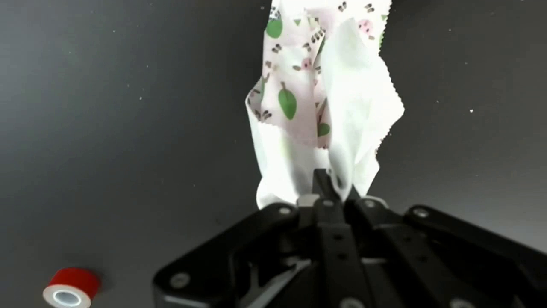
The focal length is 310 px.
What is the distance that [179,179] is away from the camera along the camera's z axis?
1.001 ft

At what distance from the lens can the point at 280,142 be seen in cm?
17.5

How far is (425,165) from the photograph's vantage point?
301 millimetres

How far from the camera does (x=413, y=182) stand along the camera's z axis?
0.312 metres

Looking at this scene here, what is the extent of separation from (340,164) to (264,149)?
0.044 m

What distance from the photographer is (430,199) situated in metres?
0.325

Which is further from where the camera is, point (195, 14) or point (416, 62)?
point (416, 62)

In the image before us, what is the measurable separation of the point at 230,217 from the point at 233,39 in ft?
0.596

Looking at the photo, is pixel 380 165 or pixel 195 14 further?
pixel 380 165

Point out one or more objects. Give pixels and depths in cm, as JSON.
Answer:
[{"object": "red tape roll", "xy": [74, 284], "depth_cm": 35.8}]

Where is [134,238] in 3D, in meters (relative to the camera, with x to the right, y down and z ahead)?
(-0.156, 0.092, 0.348)

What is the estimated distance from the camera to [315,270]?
0.091 metres

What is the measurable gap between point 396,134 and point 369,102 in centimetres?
13.2

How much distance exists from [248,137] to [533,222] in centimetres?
33.1

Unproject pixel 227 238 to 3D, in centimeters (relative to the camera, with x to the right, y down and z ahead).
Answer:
(-1.6, 2.7, 10.4)

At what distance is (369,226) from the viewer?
112mm

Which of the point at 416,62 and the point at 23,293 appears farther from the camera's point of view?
the point at 23,293

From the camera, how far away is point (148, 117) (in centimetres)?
27.0
